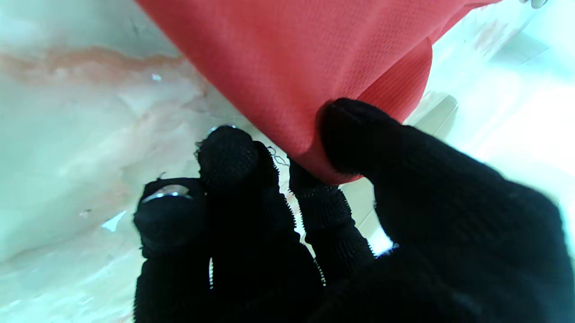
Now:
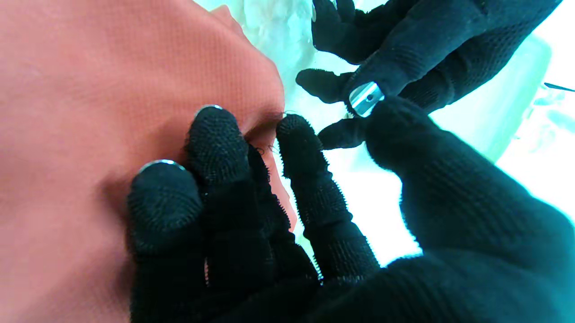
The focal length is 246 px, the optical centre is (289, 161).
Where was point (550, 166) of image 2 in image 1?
out of view
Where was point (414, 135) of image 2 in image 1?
on the gripper
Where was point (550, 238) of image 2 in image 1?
on the gripper
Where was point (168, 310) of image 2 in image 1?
on the gripper
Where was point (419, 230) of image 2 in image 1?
on the gripper
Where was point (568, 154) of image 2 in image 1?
out of view
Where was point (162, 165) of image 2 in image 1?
on the gripper
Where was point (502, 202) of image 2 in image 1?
on the gripper
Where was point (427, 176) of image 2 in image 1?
on the gripper
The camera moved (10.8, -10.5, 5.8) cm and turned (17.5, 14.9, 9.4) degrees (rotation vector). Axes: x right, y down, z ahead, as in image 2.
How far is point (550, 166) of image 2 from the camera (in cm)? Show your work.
Same point in image 1: out of view, so can't triangulate
Estimated depth ≈ 56.7 cm
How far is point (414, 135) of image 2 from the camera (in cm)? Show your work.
Same point in image 1: it moves with the camera, so can't triangulate
Estimated depth ≈ 6.7 cm
